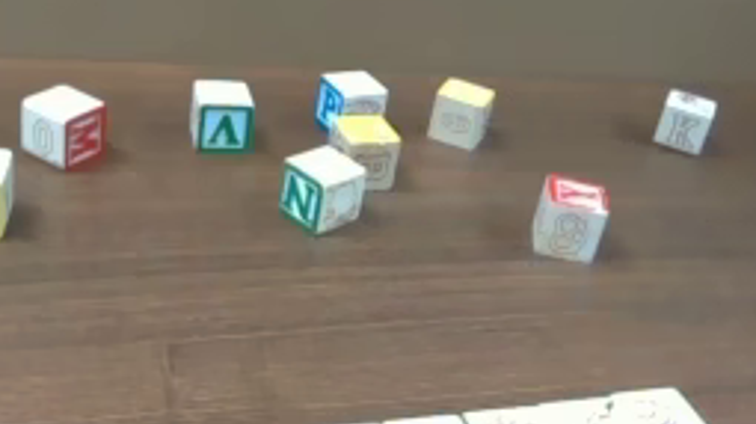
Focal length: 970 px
### A crop window starts centred on the image; to move it farther from the plain-faced cube at (66,114), should it slide left or right?
Right.

### If you trim the photo inward from its left edge, which gets cut off first, the plain-faced cube at (66,114) or the pale wooden cube at (369,143)?
The plain-faced cube.

